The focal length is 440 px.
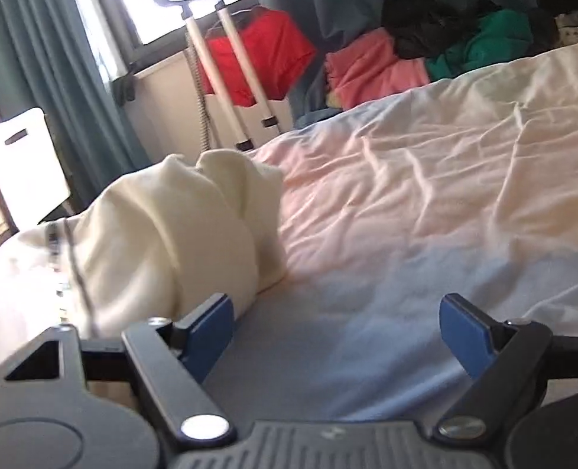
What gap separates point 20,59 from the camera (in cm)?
162.2

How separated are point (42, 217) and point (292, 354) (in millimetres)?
1387

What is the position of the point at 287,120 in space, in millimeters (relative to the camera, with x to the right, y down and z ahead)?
(-8, -379, 1436)

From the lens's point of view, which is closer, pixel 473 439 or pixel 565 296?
pixel 473 439

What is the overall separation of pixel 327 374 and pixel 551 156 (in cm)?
29.4

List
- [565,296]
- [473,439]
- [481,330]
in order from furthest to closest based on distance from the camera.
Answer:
1. [565,296]
2. [481,330]
3. [473,439]

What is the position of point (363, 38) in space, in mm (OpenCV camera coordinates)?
(234, -637, 1324)

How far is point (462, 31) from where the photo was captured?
109.1 cm

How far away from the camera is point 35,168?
1.321m

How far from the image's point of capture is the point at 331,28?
1378 mm

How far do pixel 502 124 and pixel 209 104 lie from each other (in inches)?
46.89

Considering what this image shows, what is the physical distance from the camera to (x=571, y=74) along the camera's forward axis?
0.474 meters

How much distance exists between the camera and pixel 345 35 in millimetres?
1364

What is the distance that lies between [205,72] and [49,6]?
1010mm

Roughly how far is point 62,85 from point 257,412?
1822 mm

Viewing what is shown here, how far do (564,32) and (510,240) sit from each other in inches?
45.77

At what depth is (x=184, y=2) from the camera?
3.288ft

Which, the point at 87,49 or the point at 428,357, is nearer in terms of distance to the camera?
the point at 428,357

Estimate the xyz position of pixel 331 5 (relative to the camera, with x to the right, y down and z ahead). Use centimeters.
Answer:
(13.2, -78.3, 136.5)

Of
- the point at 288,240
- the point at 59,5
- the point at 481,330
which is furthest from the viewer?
the point at 59,5

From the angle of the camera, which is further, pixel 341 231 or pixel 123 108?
pixel 123 108

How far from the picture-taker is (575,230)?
269 mm

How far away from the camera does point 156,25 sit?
5.535ft
